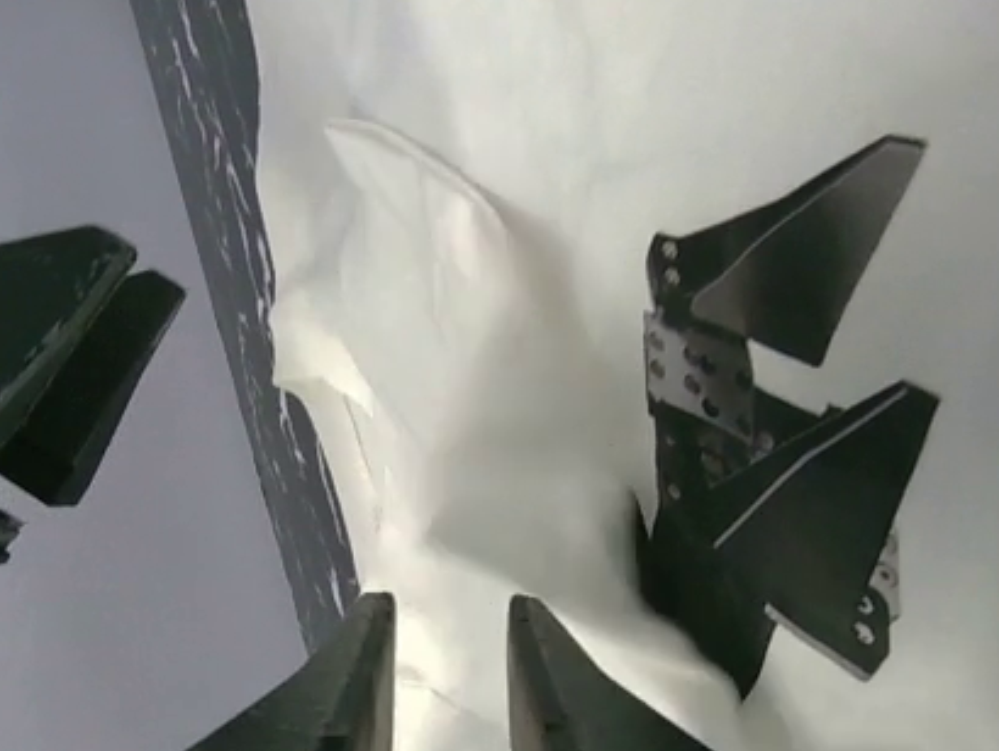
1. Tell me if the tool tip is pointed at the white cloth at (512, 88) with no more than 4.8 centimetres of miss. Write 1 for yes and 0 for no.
1
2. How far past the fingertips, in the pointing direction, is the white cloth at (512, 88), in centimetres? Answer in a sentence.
In the gripper's forward direction, the gap from the tips to the white cloth at (512, 88) measures 10.9 centimetres.
